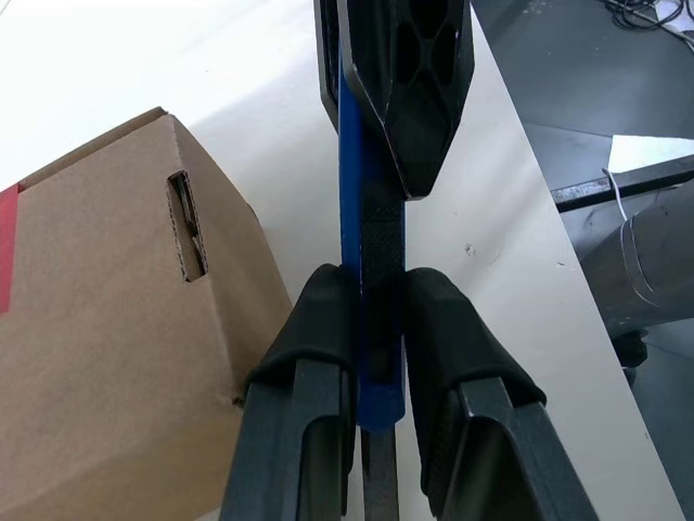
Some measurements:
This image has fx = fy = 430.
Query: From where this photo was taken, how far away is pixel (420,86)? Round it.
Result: 8 centimeters
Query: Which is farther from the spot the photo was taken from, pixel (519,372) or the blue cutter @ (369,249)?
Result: the blue cutter @ (369,249)
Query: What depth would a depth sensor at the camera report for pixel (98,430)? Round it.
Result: 9 centimeters
